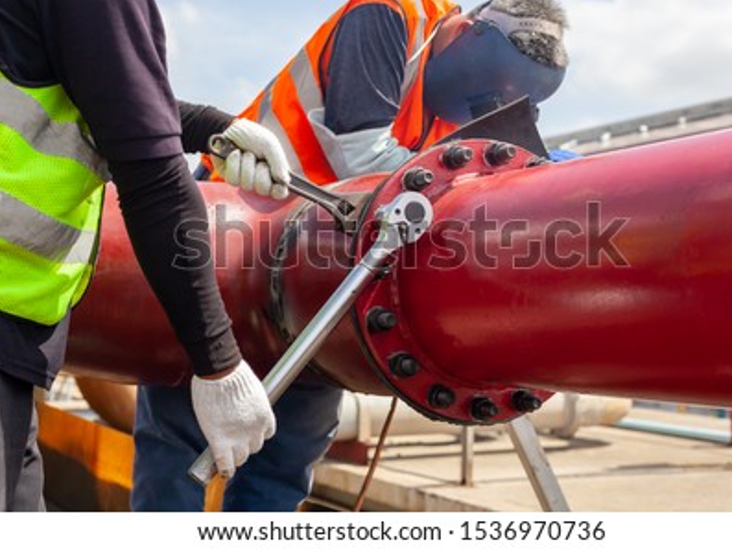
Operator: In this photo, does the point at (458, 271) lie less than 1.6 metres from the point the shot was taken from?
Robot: no
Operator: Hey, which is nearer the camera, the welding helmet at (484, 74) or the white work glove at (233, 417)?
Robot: the white work glove
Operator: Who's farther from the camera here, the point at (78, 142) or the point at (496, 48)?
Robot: the point at (496, 48)
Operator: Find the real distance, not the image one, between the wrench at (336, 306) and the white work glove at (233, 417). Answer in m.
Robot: 0.23 metres
